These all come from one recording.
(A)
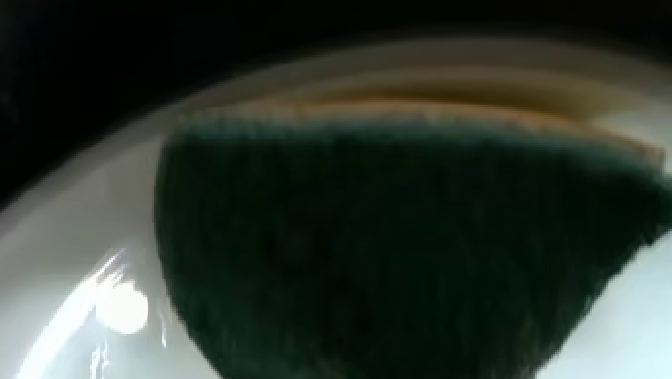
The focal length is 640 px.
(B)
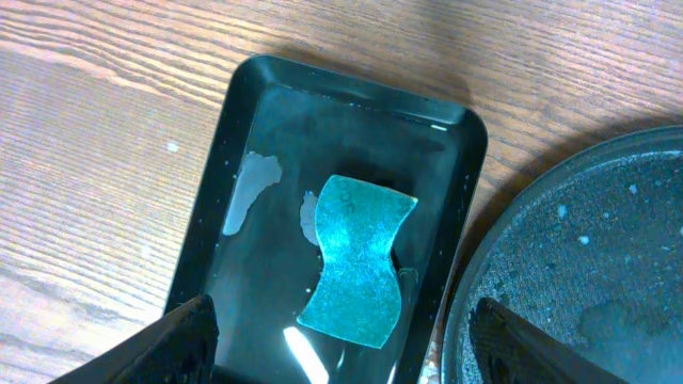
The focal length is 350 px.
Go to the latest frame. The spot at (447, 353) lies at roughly 26.1 centimeters from the camera.
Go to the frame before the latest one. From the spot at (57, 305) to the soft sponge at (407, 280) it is 6.0 centimeters.
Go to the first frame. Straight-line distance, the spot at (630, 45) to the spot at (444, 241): 4.9 centimeters.
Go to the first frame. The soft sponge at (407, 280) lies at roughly 8.0 centimeters from the camera.
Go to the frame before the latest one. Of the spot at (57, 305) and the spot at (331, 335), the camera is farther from the spot at (57, 305).
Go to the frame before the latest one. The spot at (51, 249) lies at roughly 10.3 centimeters from the camera.
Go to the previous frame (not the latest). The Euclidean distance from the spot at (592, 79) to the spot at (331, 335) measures 5.7 centimeters.
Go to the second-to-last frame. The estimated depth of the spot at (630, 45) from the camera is 9.8 centimeters.
